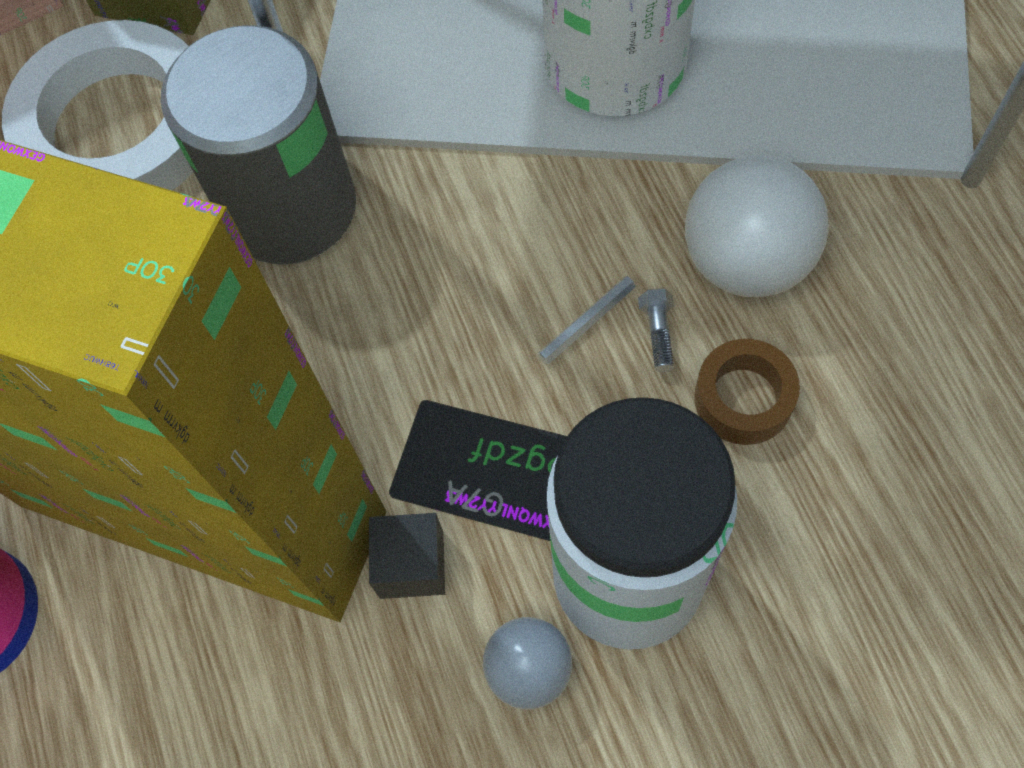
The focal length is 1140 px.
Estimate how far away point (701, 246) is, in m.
0.554
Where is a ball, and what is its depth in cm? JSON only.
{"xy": [527, 663], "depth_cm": 48.6}
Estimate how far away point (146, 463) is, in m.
0.352
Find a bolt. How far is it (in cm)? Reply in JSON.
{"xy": [659, 325], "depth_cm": 57.6}
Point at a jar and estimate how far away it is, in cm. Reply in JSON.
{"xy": [638, 519], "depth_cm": 40.1}
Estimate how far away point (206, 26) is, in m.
0.685
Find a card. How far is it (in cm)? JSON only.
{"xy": [478, 468], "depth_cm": 56.3}
